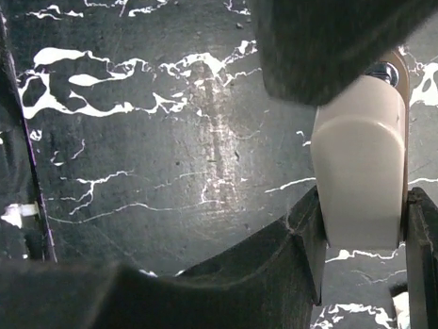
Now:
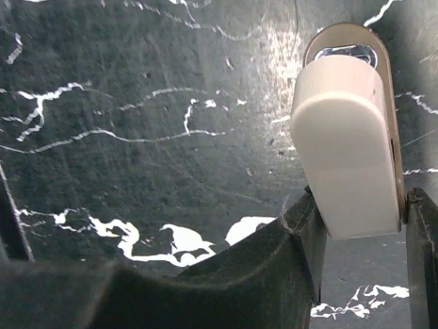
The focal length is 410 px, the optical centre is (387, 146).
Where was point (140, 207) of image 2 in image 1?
[162, 259]
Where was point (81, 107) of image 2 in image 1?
[124, 188]
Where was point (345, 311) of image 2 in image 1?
[314, 327]
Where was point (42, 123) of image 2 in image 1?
[92, 200]
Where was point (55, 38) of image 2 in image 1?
[111, 140]
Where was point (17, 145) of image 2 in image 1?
[68, 218]
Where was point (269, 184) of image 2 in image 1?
hidden
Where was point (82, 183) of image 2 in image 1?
[117, 243]
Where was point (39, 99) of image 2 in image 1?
[91, 183]
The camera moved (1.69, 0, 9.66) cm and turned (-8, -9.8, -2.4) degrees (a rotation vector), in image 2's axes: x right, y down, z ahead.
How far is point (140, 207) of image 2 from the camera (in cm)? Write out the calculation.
Same point in image 1: (162, 259)
Lens distortion: small
Corrected for the turn = (162, 259) rotated by (8, 9.8, 2.4) degrees = (248, 186)
Disparity in x = 248 − 140 = 108 px
Pixels from centre = 248 − 387 = -139 px
Depth = (focal length × move right − pixels from centre × move ahead) ÷ disparity = (410 × 1.69 − (-139) × 9.66) ÷ 108 = (692.9 − (-1342.74)) ÷ 108 = 2035.64 ÷ 108 = 18.8 cm
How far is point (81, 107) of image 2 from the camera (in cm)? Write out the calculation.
Same point in image 1: (124, 188)
Lens distortion: too large to triangulate
Depth ≈ 17.7 cm
